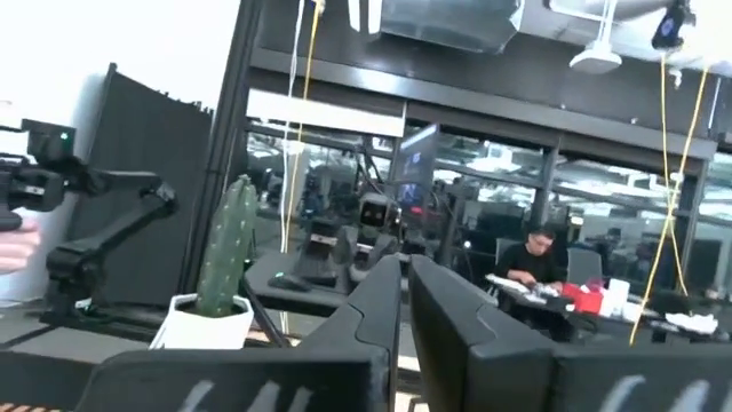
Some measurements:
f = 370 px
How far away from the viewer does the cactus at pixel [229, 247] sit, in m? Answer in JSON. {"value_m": 0.612}
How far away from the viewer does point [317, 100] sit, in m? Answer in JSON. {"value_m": 3.594}
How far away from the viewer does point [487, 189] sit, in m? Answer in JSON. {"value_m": 3.722}
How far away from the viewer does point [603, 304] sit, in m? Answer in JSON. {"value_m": 2.401}
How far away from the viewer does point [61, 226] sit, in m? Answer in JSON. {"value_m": 2.439}
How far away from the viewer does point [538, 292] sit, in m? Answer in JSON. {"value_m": 2.470}
